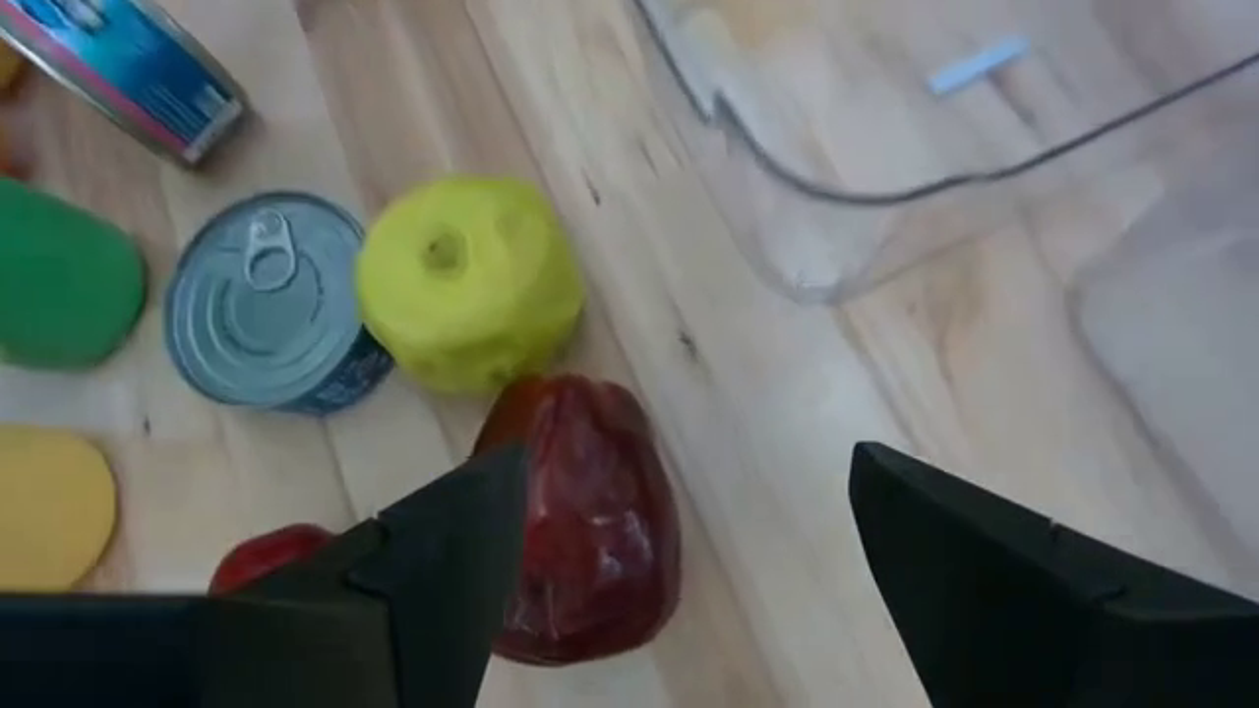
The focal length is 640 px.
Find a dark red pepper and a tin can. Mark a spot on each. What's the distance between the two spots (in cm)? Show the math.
Dark red pepper: pixel (593, 606), depth ≈ 17.0 cm
Tin can: pixel (272, 347), depth ≈ 23.8 cm
Gap across the image ≈ 14.2 cm
Depth gap = 23.8 - 17.0 = 6.8 cm
Total distance = √(gap across the image² + depth gap²) = √(14.2² + 6.8²) = 15.7 cm
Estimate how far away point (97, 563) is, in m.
0.26
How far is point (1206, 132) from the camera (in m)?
0.23
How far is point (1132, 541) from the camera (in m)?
0.21
